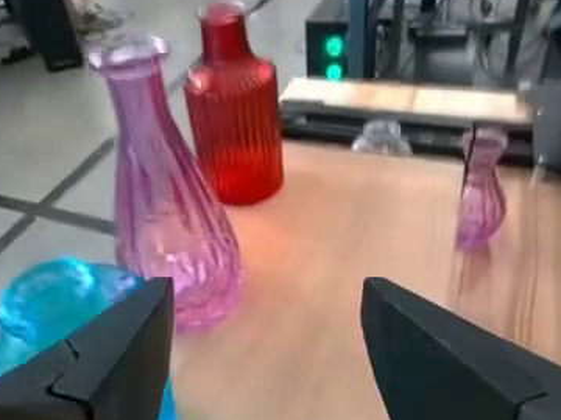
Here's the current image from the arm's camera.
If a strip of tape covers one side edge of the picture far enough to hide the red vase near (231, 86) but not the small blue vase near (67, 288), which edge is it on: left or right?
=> right
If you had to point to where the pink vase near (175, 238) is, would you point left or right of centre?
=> left
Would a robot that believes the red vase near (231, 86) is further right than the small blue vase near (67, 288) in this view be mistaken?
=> no
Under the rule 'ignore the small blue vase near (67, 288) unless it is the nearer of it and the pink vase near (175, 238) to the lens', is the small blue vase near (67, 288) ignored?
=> no
